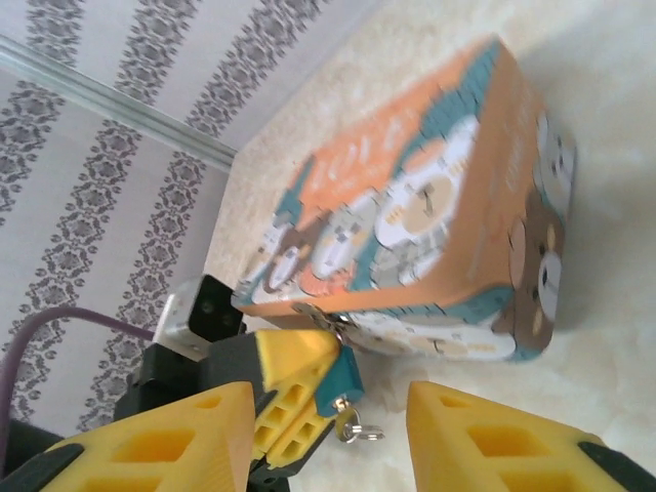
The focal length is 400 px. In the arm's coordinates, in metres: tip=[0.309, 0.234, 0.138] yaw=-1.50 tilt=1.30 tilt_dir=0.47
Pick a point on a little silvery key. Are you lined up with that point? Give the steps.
Little silvery key: pixel (349, 422)
Where the gripper would land if it went straight down: (600, 455)
Gap right in the picture ≈ -0.082 m
Gap up in the picture ≈ 0.021 m
Picture right, in the arm's axes = (cos(yaw), sin(yaw)) = (cos(-1.50), sin(-1.50)) = (0.071, -0.997)
Picture up, in the arm's axes = (-sin(yaw), cos(yaw)) = (0.997, 0.071)
Move = gap right * picture right + gap up * picture up = -0.082 * (0.071, -0.997) + 0.021 * (0.997, 0.071) = (0.015, 0.083) m
Target = tip + move = (0.309, 0.234) + (0.015, 0.083) = (0.324, 0.317) m
Length of the move = sqrt(0.015^2 + 0.083^2) = 0.084 m
Lined up (within 0.02 m)? 0.084 >= 0.02, so no
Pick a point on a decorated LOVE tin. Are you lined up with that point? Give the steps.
Decorated LOVE tin: pixel (431, 205)
Where the gripper would land if it went straight down: (600, 455)
Gap right in the picture ≈ 0.011 m, ignoring height (the point only appears left of the landing spot because of the viewpoint)
Gap up in the picture ≈ 0.073 m
Picture right, in the arm's axes = (cos(yaw), sin(yaw)) = (cos(-1.50), sin(-1.50)) = (0.071, -0.997)
Picture up, in the arm's axes = (-sin(yaw), cos(yaw)) = (0.997, 0.071)
Move = gap right * picture right + gap up * picture up = 0.011 * (0.071, -0.997) + 0.073 * (0.997, 0.071) = (0.074, -0.006) m
Target = tip + move = (0.309, 0.234) + (0.074, -0.006) = (0.383, 0.228) m
Length of the move = sqrt(0.074^2 + (-0.006)^2) = 0.074 m
Lined up (within 0.02 m)? 0.074 >= 0.02, so no
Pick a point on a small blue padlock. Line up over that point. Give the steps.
Small blue padlock: pixel (345, 371)
Where the gripper would land if it went straight down: (600, 455)
Gap right in the picture ≈ -0.064 m
Gap up in the picture ≈ 0.038 m
Picture right, in the arm's axes = (cos(yaw), sin(yaw)) = (cos(-1.50), sin(-1.50)) = (0.071, -0.997)
Picture up, in the arm's axes = (-sin(yaw), cos(yaw)) = (0.997, 0.071)
Move = gap right * picture right + gap up * picture up = -0.064 * (0.071, -0.997) + 0.038 * (0.997, 0.071) = (0.033, 0.067) m
Target = tip + move = (0.309, 0.234) + (0.033, 0.067) = (0.342, 0.301) m
Length of the move = sqrt(0.033^2 + 0.067^2) = 0.075 m
Lined up to begin with (within 0.02 m)? 0.075 >= 0.02, so no
